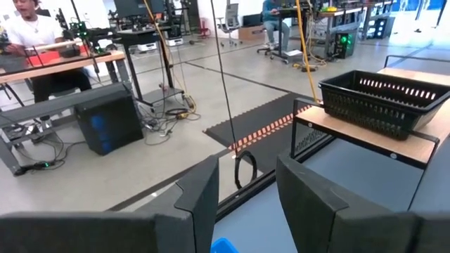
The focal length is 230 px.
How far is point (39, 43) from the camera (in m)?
2.330
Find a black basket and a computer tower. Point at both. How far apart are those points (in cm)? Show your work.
Black basket: pixel (389, 104), depth ≈ 29.0 cm
Computer tower: pixel (107, 115), depth ≈ 212.5 cm
Gap across the image ≈ 133.6 cm
Depth gap = 212.5 - 29.0 = 183.5 cm
Straight-line distance = √(gap across the image² + depth gap²) = √(133.6² + 183.5²) = 227.0 cm
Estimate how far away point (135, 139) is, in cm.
241.1
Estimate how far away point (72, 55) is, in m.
2.239
